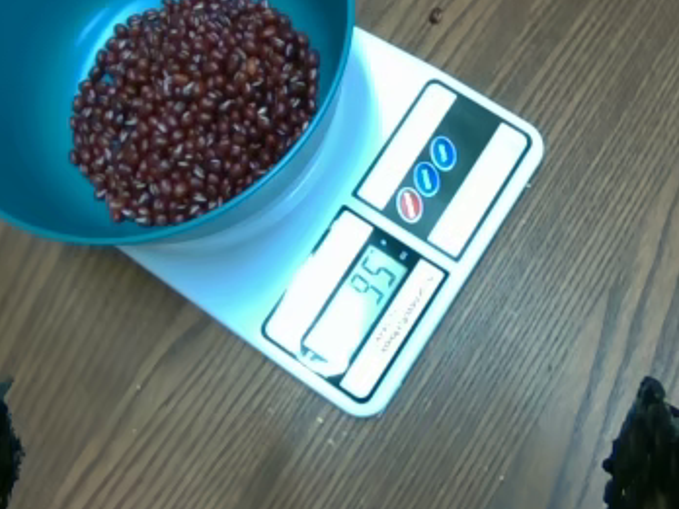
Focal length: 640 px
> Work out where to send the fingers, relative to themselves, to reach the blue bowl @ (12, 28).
5.4 inches to the left, then 0.8 inches up, then 8.2 inches forward
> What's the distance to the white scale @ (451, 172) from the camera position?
~11.2 inches
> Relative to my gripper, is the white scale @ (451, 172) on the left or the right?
right
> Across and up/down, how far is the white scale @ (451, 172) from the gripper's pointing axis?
2.2 inches to the right, then 1.6 inches down
